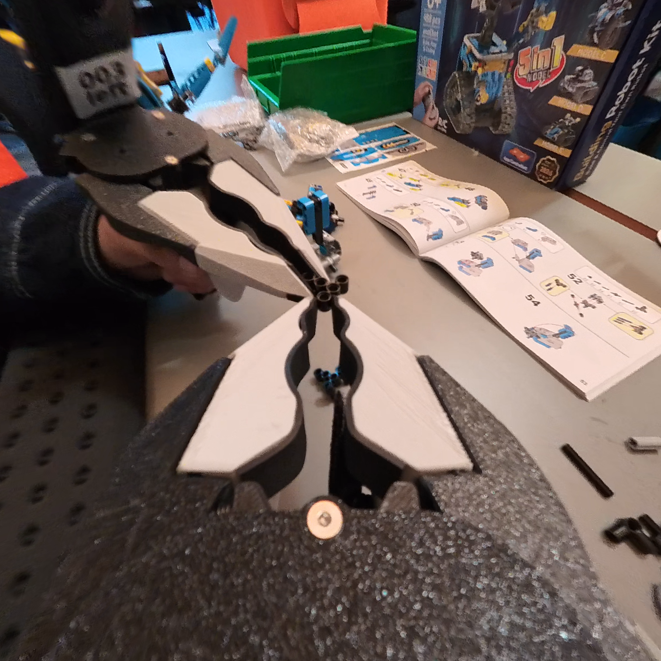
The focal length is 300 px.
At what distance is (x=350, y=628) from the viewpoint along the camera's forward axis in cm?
4.0

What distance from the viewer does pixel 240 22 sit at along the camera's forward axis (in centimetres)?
66.9

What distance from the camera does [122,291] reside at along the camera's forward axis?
0.760 ft

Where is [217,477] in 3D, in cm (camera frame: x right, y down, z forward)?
(-2.4, 3.1, 6.2)

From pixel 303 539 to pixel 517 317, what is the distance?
0.264 m

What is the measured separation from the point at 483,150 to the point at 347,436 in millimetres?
524

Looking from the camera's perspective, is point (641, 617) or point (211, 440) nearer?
point (211, 440)

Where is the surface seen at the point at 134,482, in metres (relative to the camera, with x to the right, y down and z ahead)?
(-0.040, 0.031, 0.061)

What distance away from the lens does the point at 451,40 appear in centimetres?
41.8

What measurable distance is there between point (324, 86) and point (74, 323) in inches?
19.95

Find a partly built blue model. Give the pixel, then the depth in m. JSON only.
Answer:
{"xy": [315, 213], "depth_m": 0.262}

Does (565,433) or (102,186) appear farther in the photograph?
(565,433)

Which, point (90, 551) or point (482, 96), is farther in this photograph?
point (482, 96)

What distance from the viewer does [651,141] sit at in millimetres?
1454

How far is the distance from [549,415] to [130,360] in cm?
31.0

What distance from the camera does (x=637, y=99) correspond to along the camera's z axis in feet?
5.100

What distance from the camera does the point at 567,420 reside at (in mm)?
200

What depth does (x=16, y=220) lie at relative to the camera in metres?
0.210
